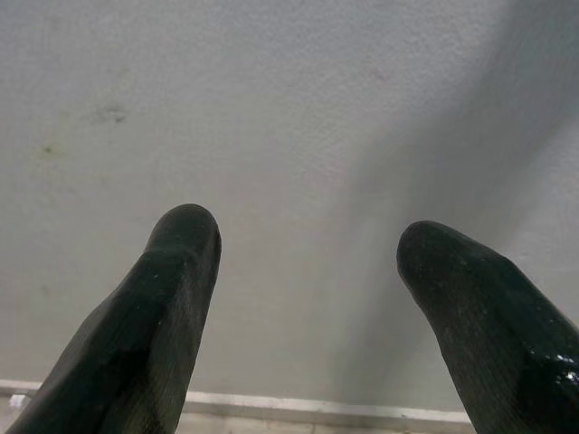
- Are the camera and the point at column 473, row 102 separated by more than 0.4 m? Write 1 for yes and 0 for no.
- 0
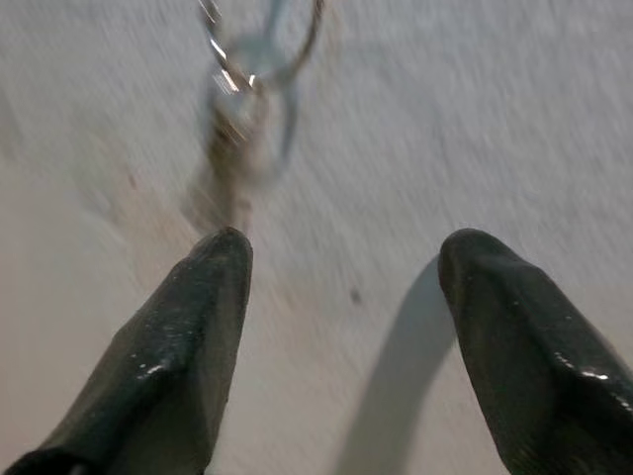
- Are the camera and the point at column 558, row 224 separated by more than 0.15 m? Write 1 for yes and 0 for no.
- 0
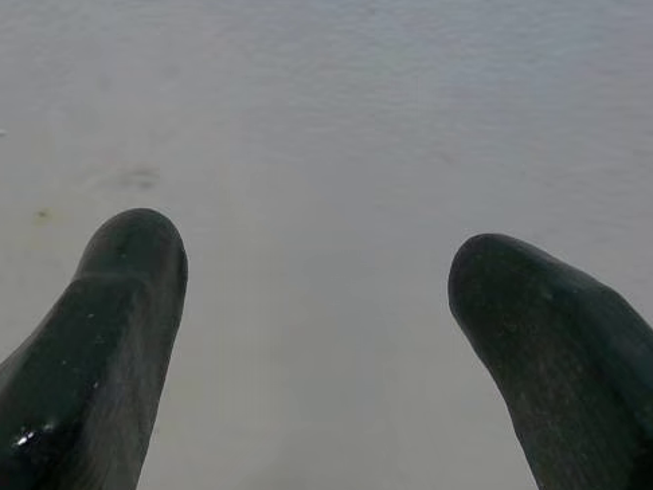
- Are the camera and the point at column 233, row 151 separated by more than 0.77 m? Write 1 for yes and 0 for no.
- 0
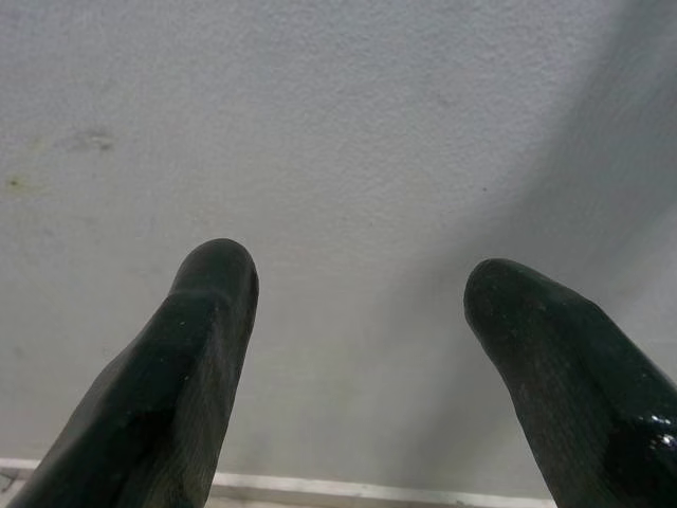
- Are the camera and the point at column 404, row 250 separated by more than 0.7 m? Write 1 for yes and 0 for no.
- 0
